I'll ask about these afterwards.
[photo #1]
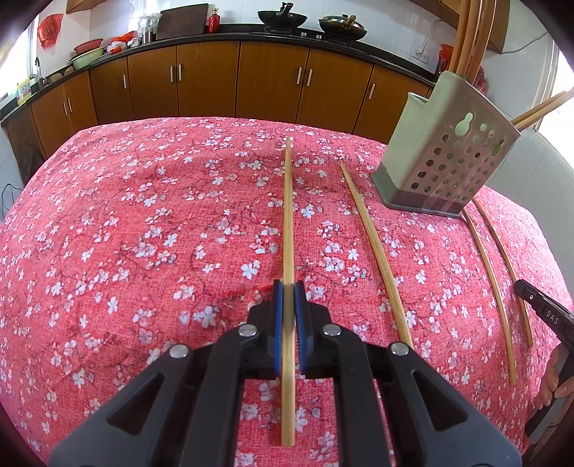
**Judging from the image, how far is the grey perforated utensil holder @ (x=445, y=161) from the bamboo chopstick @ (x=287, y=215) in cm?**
15.3cm

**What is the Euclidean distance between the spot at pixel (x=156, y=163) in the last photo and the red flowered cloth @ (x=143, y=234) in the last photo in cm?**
9.0cm

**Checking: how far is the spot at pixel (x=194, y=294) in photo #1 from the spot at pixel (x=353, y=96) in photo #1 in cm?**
138.3cm

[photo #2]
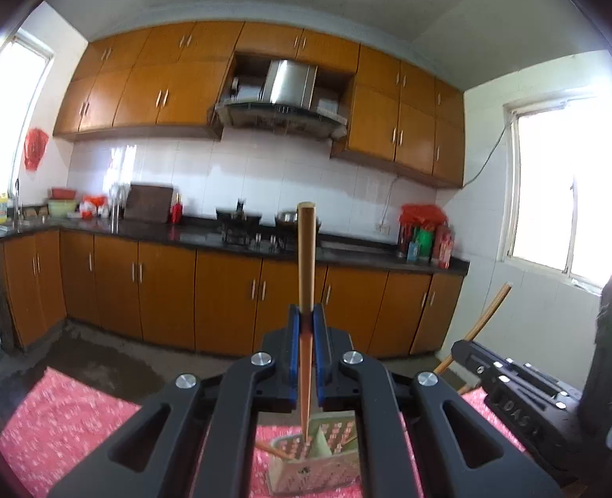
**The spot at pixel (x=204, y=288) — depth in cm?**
130.1cm

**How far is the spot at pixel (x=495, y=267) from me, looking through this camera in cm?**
136.1cm

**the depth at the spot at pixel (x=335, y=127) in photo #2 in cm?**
147.7cm

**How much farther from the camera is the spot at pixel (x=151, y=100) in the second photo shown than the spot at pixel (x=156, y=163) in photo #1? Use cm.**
101.4cm

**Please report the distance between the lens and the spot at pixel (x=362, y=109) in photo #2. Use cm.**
148.8cm

